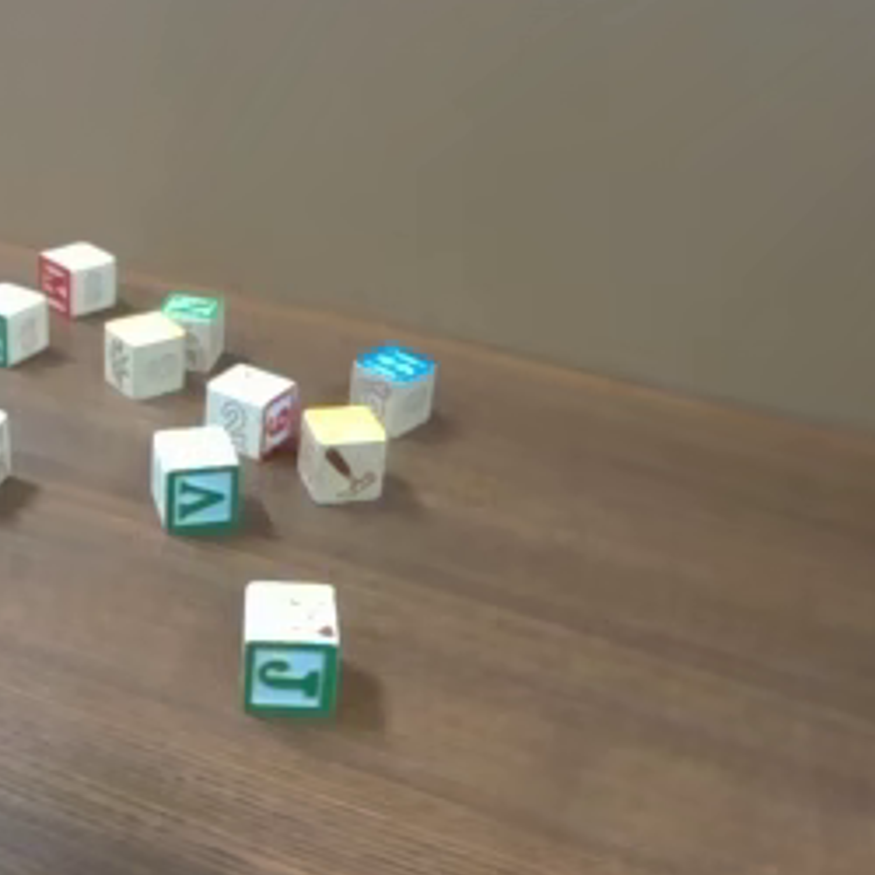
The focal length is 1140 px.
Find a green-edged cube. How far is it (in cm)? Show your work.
Pixel: (285, 642)
Opposite edges: (290, 582), (290, 715)
Size in the image = 715 − 582 = 133 px
True size ≈ 4.2 cm
Depth = focal length × true size ÷ size in the image = 1140 × 4.2 ÷ 133 = 36.0 cm
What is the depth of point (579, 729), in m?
0.371
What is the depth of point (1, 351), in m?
0.563
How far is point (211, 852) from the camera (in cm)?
31.1
